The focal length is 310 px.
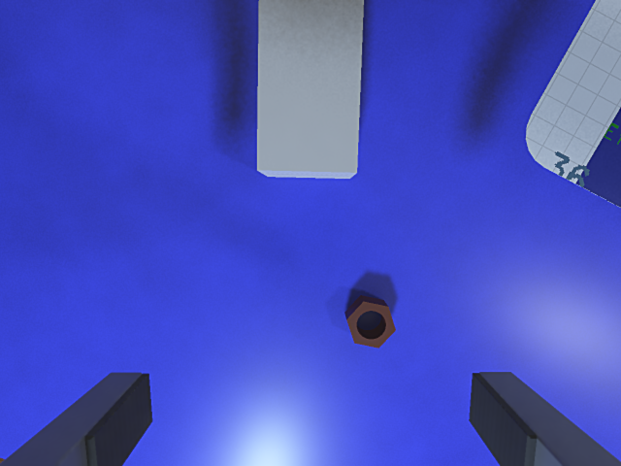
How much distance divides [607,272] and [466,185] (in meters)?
0.077

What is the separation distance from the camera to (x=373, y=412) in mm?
152

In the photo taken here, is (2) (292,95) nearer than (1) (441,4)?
Yes

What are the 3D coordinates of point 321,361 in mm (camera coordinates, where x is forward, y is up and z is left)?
(150, -61, -5)

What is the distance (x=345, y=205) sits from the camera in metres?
0.144

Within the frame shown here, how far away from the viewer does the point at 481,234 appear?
14.3 centimetres

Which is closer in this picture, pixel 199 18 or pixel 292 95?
pixel 292 95

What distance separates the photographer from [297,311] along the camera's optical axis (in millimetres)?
148

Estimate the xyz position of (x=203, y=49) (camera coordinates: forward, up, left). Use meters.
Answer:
(0.139, 0.081, 0.047)

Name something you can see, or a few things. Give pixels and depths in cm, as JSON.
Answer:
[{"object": "nut", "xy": [373, 334], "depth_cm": 14.3}, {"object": "block", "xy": [309, 87], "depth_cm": 11.4}]

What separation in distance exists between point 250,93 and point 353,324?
112 mm

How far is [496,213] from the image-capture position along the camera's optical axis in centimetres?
14.2

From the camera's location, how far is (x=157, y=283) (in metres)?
0.149

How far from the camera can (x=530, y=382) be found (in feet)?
0.489

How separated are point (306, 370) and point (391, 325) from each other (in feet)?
0.155

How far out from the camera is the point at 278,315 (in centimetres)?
14.9

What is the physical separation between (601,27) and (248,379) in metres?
0.222
